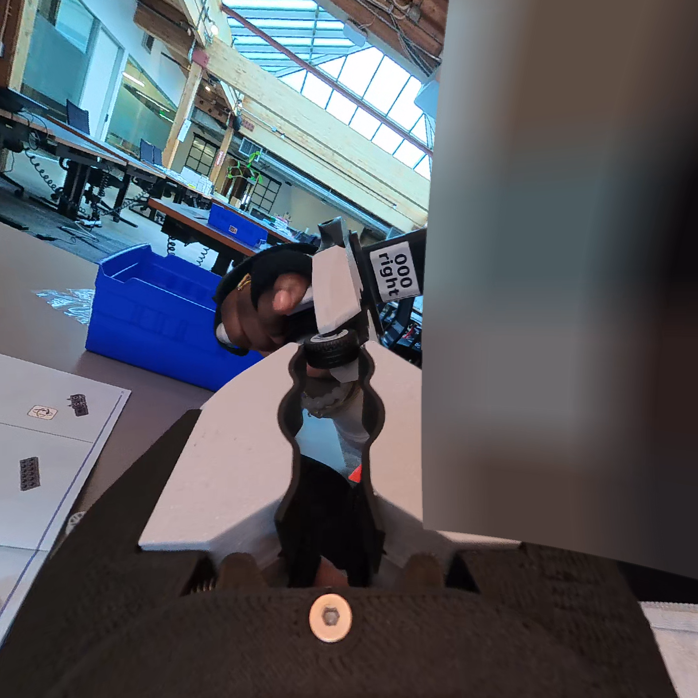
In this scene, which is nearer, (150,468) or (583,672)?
(583,672)

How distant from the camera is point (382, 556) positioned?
12.09 inches

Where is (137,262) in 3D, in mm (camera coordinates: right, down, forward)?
(-306, -122, 507)

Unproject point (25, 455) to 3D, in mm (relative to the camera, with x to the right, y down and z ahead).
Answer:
(-225, 74, 232)

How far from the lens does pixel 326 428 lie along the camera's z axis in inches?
20.12

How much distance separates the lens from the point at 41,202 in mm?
3457

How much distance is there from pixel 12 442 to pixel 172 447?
25.6 cm

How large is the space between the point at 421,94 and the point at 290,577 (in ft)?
14.488

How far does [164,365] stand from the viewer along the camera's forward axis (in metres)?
0.411

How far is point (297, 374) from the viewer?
109 mm

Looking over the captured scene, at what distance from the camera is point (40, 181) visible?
3.795 meters

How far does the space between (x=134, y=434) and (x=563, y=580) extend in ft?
1.110

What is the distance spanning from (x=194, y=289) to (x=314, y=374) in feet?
1.535

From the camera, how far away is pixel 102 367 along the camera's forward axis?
37.2 centimetres

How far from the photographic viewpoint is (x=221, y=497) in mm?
68

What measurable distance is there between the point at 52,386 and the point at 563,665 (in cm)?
39.5

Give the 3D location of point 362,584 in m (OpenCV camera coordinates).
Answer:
(0.009, 0.191, 0.276)

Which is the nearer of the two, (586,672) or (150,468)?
(586,672)

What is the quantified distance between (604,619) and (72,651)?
76mm

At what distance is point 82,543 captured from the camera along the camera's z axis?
0.191 feet
